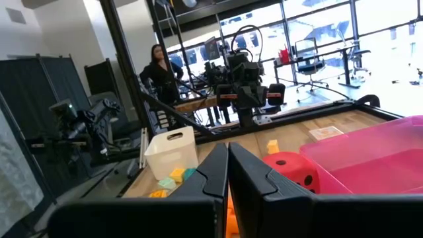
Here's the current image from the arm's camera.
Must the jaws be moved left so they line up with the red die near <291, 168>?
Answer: No
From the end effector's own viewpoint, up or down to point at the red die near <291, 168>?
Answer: Down
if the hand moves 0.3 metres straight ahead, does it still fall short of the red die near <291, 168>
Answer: No
